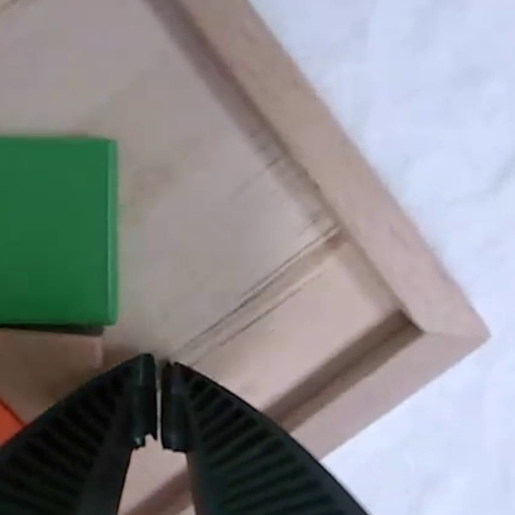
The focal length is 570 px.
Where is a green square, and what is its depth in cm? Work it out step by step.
Position in the image: (22, 208)
Edge pixels: (20, 136), (20, 323)
Apparent size = 323 − 136 = 187 px
True size ≈ 3.7 cm
Distance from the camera = focal length × true size / apparent size = 570 × 3.7 / 187 = 11.3 cm
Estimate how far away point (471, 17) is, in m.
0.11
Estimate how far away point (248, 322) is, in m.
0.12
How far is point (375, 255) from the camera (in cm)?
11.7
